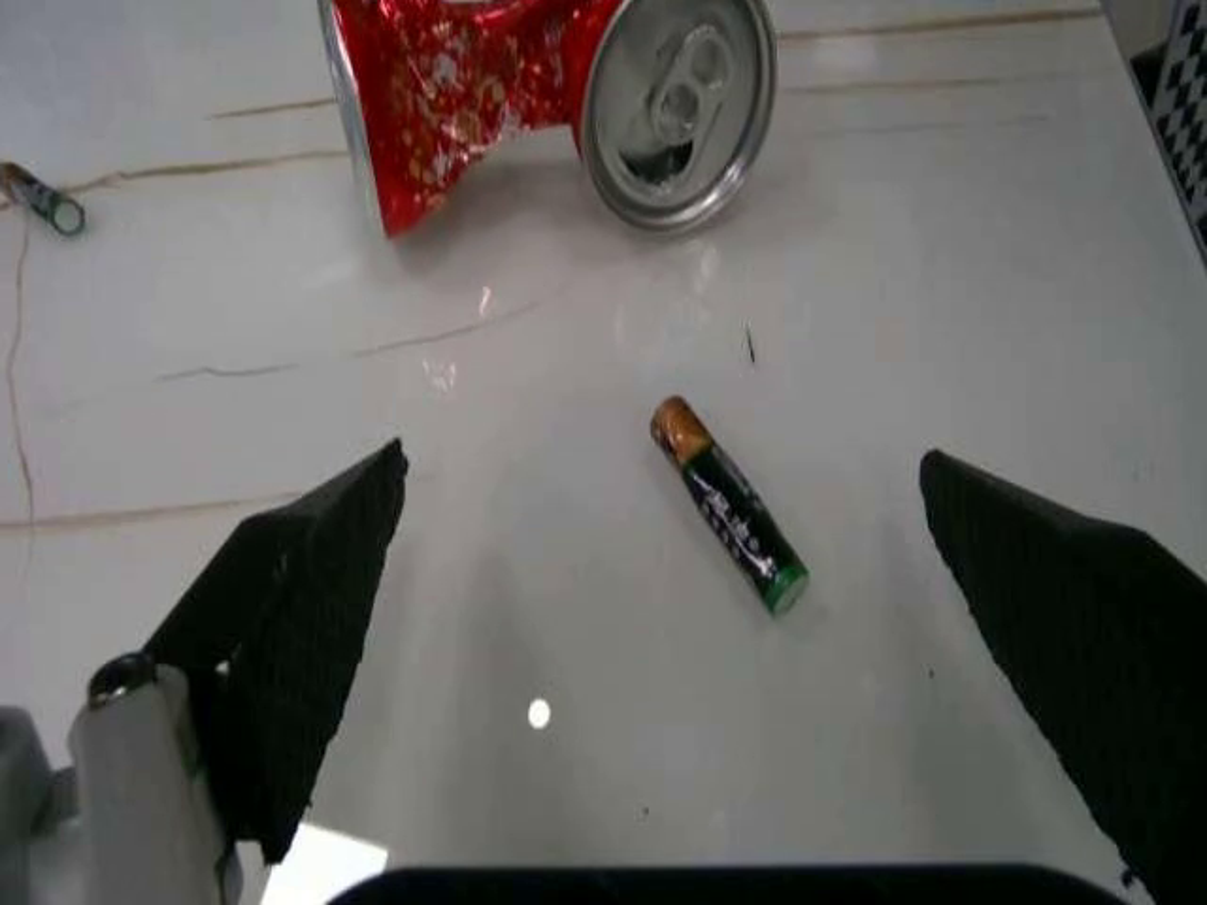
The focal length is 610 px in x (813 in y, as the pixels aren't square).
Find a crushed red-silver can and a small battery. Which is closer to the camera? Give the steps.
Crushed red-silver can: pixel (545, 85), depth ≈ 17.7 cm
Small battery: pixel (732, 504), depth ≈ 13.3 cm
Depths: 13.3 < 17.7
Closer to the camera: small battery
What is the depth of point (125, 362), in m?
0.190
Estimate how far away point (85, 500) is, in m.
0.165
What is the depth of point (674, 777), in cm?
11.6
